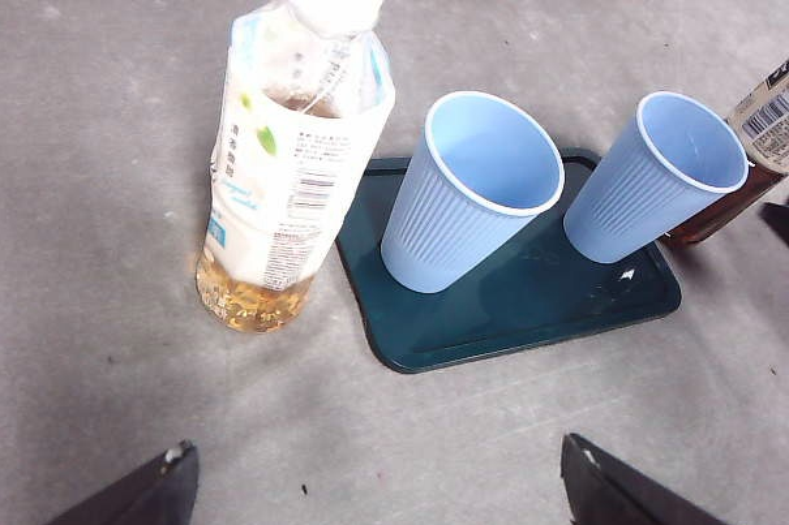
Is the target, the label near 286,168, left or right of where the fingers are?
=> left
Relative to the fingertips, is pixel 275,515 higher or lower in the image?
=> lower
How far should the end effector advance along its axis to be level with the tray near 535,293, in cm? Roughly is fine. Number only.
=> 29
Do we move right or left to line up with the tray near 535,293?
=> right
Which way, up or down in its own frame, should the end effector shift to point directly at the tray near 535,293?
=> down
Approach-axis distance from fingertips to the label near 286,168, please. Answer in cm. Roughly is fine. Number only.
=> 12
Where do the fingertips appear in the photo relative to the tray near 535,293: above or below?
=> below
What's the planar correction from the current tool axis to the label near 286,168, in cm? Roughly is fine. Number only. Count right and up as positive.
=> -4, 4
